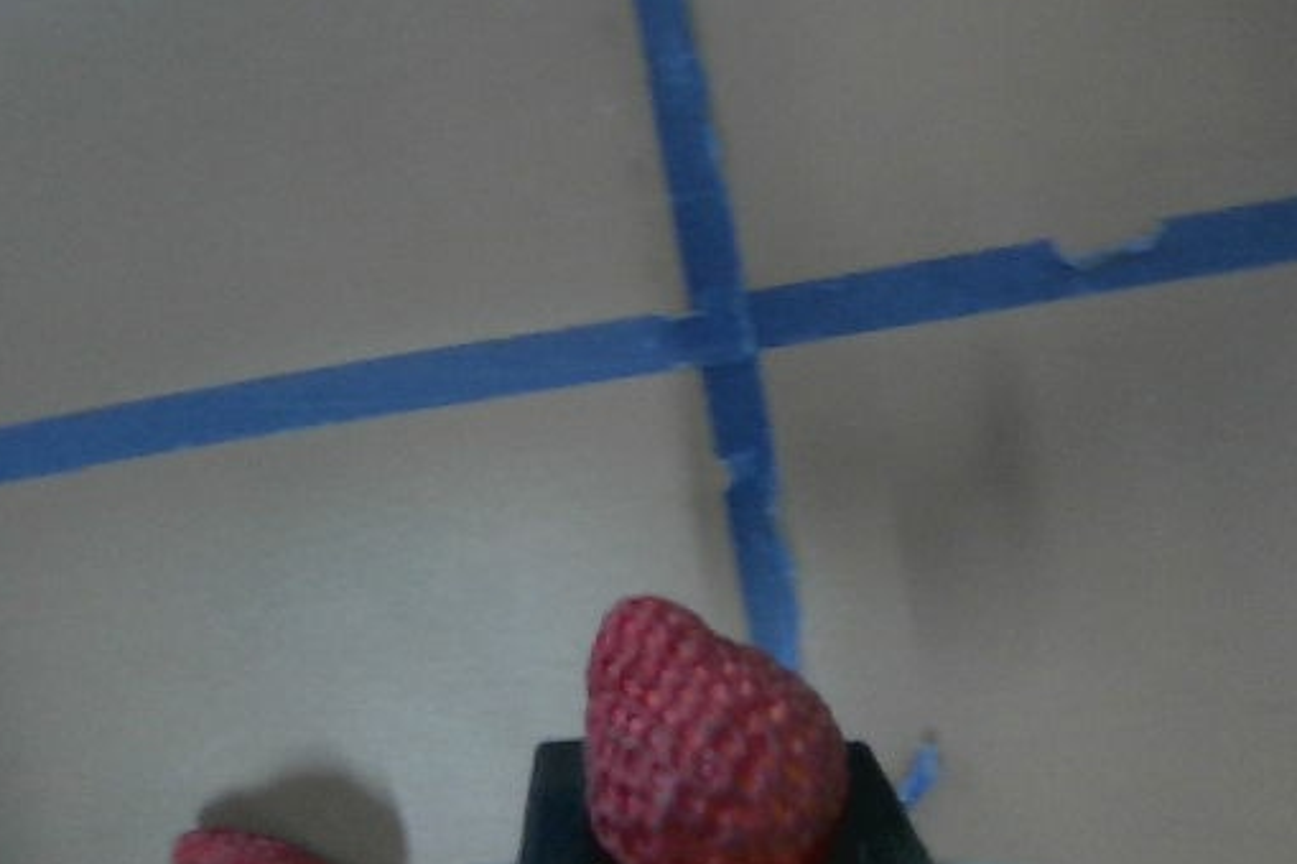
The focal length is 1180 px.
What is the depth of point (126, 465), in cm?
21.1
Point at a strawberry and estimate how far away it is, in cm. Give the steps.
Pixel: (717, 765)
Edge pixels: (587, 778), (847, 778)
Size in the image = 847 - 587 = 260 px
True size ≈ 2.9 cm
Distance from the camera = focal length × true size / size in the image = 1180 × 2.9 / 260 = 13.2 cm
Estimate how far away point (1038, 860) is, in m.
0.20
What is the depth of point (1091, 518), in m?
0.19
